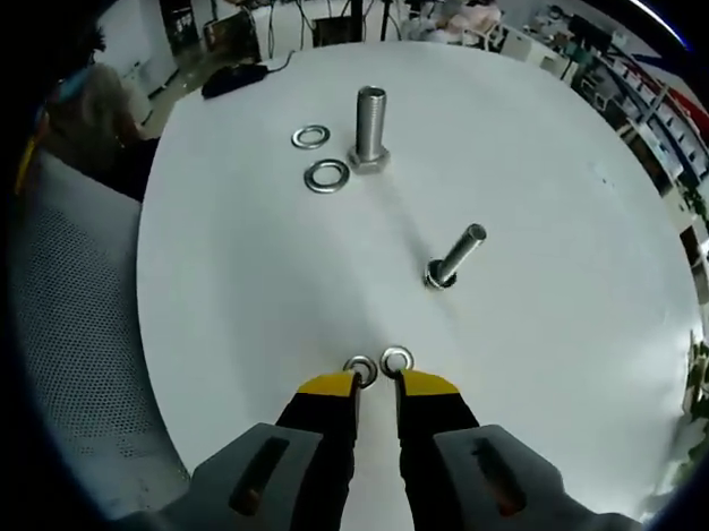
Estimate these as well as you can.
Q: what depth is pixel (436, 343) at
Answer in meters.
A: 0.130 meters
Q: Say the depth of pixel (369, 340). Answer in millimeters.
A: 132 millimeters
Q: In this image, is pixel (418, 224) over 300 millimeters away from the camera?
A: No
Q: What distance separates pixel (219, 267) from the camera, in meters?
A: 0.150 meters
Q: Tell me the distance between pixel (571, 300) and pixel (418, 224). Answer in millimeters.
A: 147 millimeters
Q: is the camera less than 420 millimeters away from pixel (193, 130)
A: Yes
